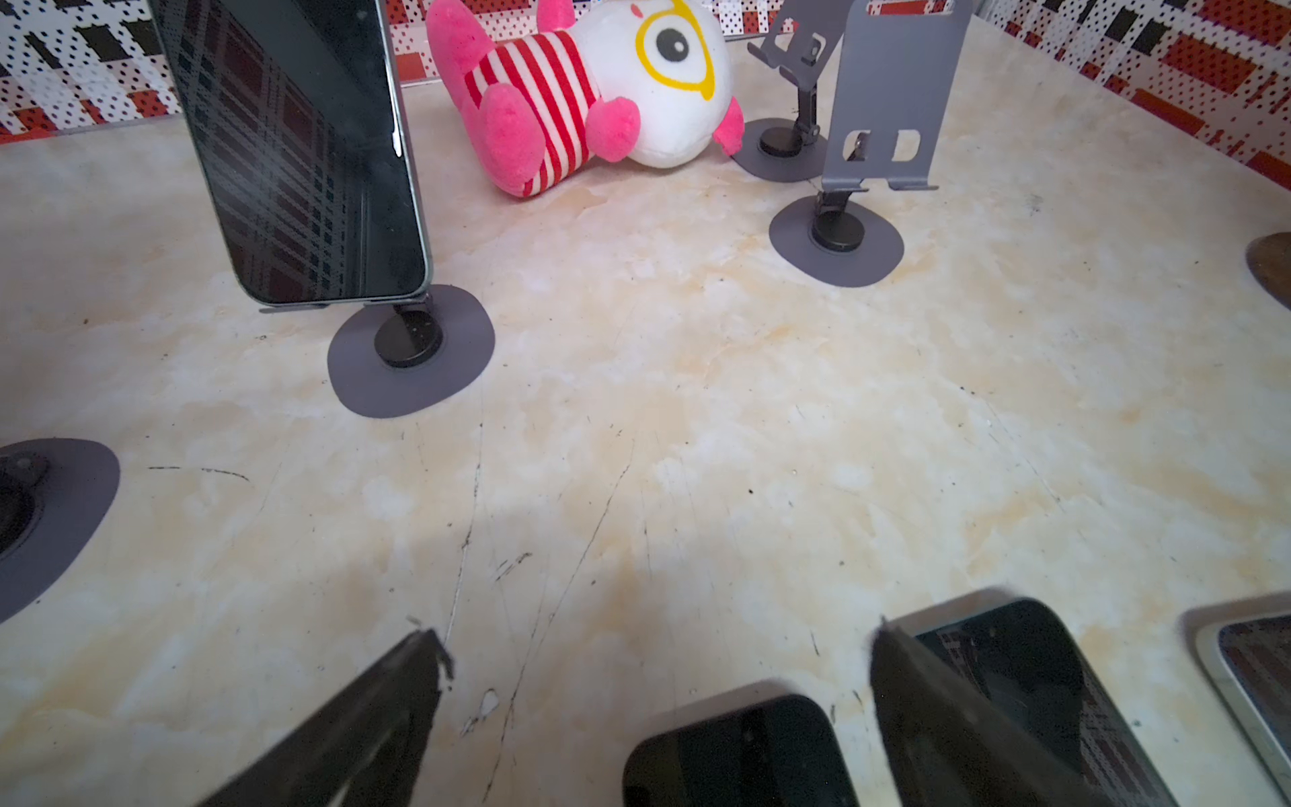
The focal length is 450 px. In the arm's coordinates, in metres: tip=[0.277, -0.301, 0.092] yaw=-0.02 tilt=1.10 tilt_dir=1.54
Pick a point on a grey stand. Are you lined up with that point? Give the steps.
Grey stand: at (446, 357)
Going straight down, the gripper lands at: (645, 702)
Gap right in the image ≈ -0.107 m
Gap up in the image ≈ 0.146 m
Image right, in the arm's axes = (cos(yaw), sin(yaw)) = (cos(-0.02), sin(-0.02)) = (1.000, -0.020)
Image up, in the arm's axes = (-sin(yaw), cos(yaw)) = (0.020, 1.000)
Move = gap right × image right + gap up × image up = -0.107 × (1.000, -0.020) + 0.146 × (0.020, 1.000) = (-0.104, 0.148) m
Goal = tip + move = (0.277, -0.301) + (-0.104, 0.148) = (0.173, -0.153) m
Distance to move = √((-0.104)² + 0.148²) = 0.181 m
Lined up (within 0.02 m)? 0.181 ≥ 0.02, so no
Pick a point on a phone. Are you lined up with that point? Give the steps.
Phone: at (280, 68)
Going straight down, the gripper lands at: (645, 702)
Gap right in the image ≈ -0.129 m
Gap up in the image ≈ 0.166 m
Image right, in the arm's axes = (cos(yaw), sin(yaw)) = (cos(-0.02), sin(-0.02)) = (1.000, -0.020)
Image up, in the arm's axes = (-sin(yaw), cos(yaw)) = (0.020, 1.000)
Move = gap right × image right + gap up × image up = -0.129 × (1.000, -0.020) + 0.166 × (0.020, 1.000) = (-0.126, 0.169) m
Goal = tip + move = (0.277, -0.301) + (-0.126, 0.169) = (0.151, -0.132) m
Distance to move = √((-0.126)² + 0.169²) = 0.211 m
Lined up (within 0.02 m)? 0.211 ≥ 0.02, so no
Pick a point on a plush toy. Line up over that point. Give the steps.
Plush toy: at (616, 85)
Going straight down, the gripper lands at: (645, 702)
Gap right in the image ≈ -0.021 m
Gap up in the image ≈ 0.300 m
Image right, in the arm's axes = (cos(yaw), sin(yaw)) = (cos(-0.02), sin(-0.02)) = (1.000, -0.020)
Image up, in the arm's axes = (-sin(yaw), cos(yaw)) = (0.020, 1.000)
Move = gap right × image right + gap up × image up = -0.021 × (1.000, -0.020) + 0.300 × (0.020, 1.000) = (-0.015, 0.300) m
Goal = tip + move = (0.277, -0.301) + (-0.015, 0.300) = (0.262, -0.001) m
Distance to move = √((-0.015)² + 0.300²) = 0.300 m
Lined up to begin with (within 0.02 m)? 0.300 ≥ 0.02, so no
